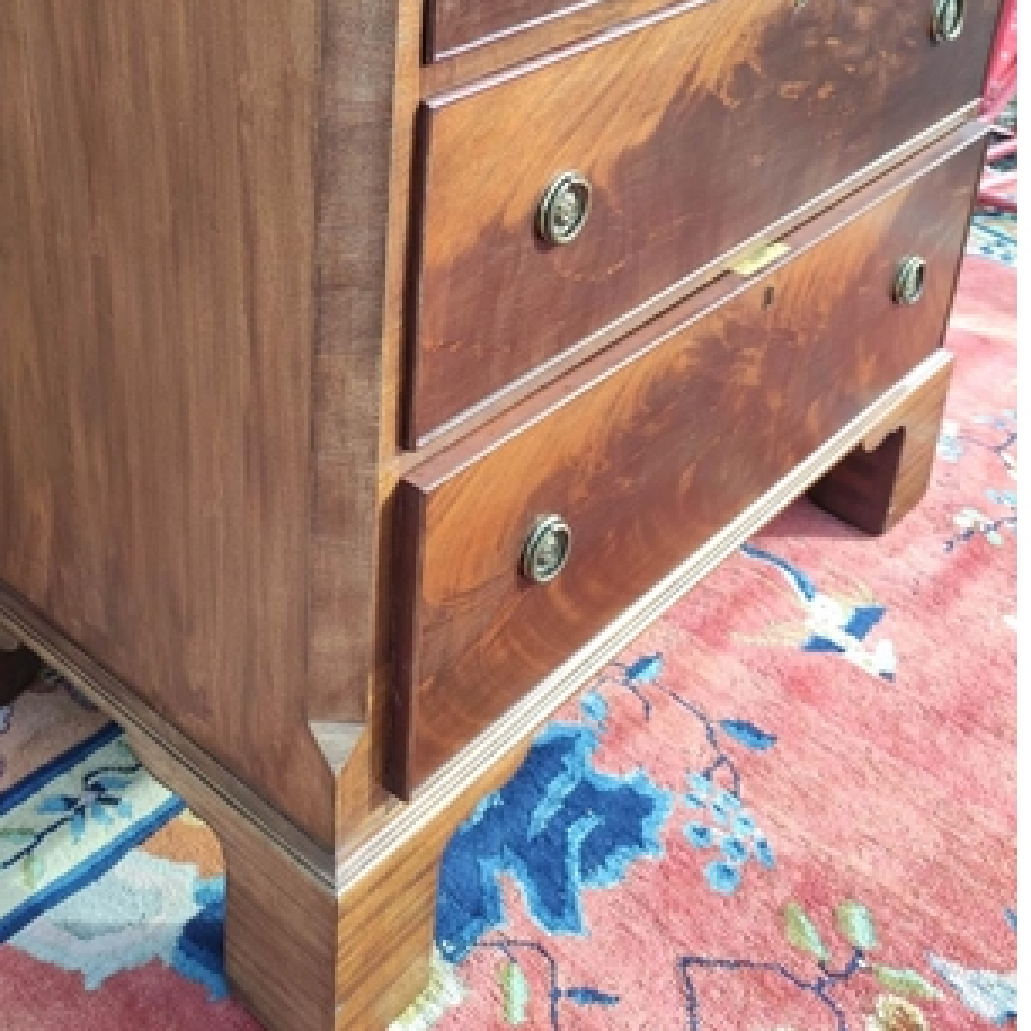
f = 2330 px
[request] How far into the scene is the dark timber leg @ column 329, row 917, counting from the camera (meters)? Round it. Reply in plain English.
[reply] Measured from the camera, the dark timber leg @ column 329, row 917 is 1.5 m away.
